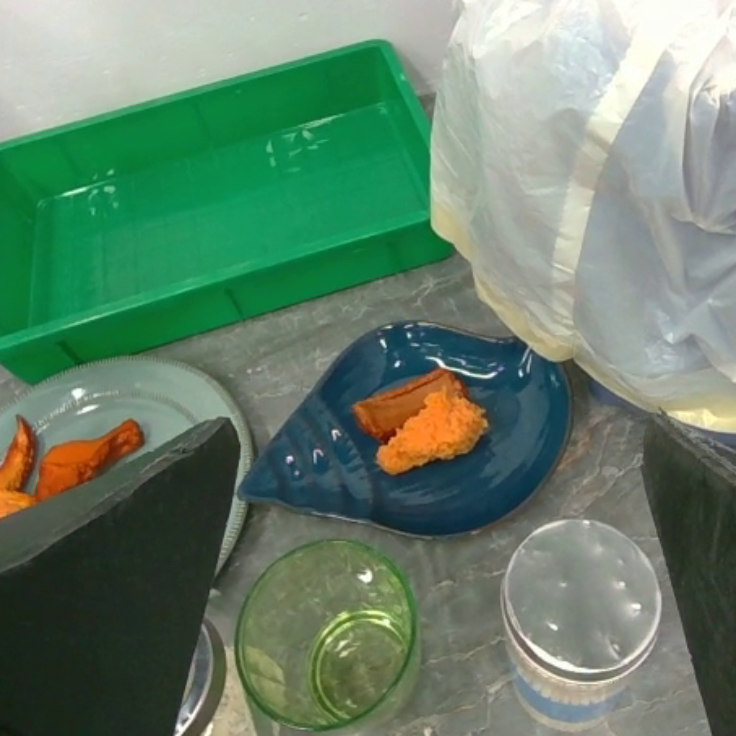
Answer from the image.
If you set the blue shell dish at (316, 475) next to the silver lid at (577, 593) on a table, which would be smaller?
the silver lid
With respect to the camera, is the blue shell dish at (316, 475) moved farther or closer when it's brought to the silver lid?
closer
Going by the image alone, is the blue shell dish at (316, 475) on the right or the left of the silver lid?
left
